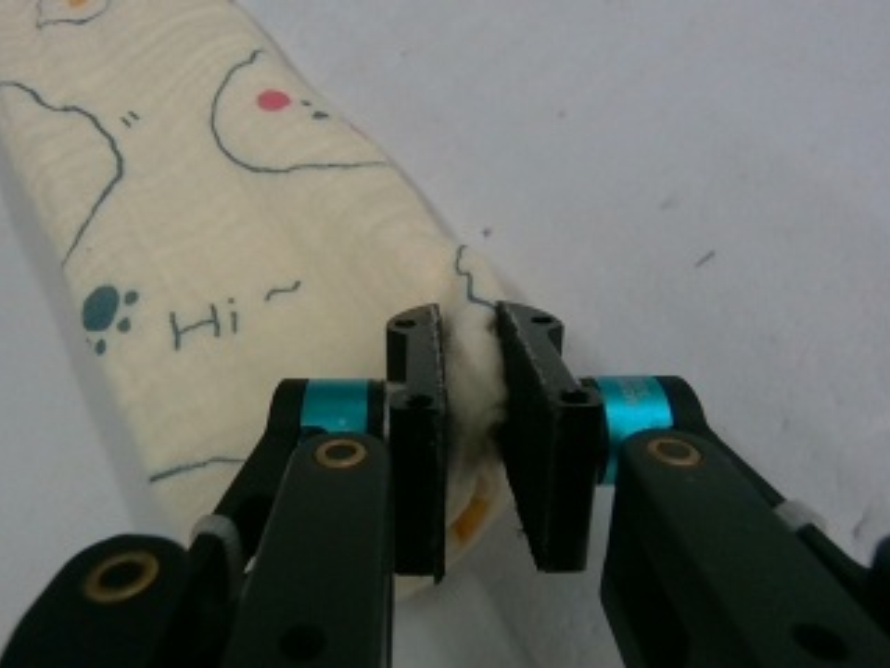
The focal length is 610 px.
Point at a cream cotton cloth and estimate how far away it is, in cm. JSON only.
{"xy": [248, 237], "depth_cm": 12.5}
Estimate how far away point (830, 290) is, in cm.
10.8
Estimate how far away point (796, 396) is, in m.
0.102
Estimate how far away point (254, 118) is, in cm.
14.2
